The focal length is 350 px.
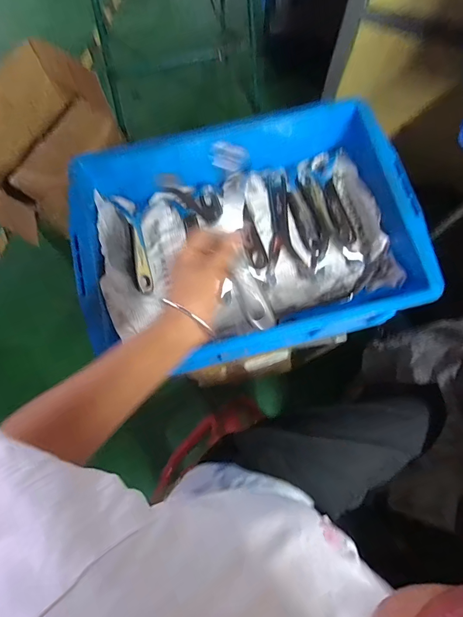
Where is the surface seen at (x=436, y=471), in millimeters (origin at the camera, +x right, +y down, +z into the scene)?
(409, 325, 693)

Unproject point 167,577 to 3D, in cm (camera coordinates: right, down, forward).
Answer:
(-2.9, 12.1, 15.6)

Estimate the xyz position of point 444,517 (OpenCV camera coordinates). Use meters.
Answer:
(0.420, 0.412, 0.683)

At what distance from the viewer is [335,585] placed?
0.215m

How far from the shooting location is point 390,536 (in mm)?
779

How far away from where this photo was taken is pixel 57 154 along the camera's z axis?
107.6 cm

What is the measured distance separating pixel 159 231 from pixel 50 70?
86.6cm

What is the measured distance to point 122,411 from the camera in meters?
0.323

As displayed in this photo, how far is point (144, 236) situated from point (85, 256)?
0.129 metres

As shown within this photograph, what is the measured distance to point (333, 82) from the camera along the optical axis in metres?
0.970

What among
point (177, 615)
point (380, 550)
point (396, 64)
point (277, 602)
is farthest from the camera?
point (396, 64)

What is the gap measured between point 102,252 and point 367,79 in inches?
34.27

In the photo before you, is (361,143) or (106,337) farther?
(361,143)

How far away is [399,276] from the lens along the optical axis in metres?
0.539

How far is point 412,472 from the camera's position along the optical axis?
2.341ft

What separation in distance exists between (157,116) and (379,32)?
918mm

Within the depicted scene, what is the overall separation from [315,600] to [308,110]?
0.676 meters

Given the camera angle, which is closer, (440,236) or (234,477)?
(234,477)

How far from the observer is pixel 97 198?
58.7 centimetres

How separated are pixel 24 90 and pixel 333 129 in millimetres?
990

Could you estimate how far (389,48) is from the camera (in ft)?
2.780

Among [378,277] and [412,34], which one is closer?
[378,277]

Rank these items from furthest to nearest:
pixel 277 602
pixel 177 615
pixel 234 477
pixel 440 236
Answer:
1. pixel 440 236
2. pixel 234 477
3. pixel 277 602
4. pixel 177 615
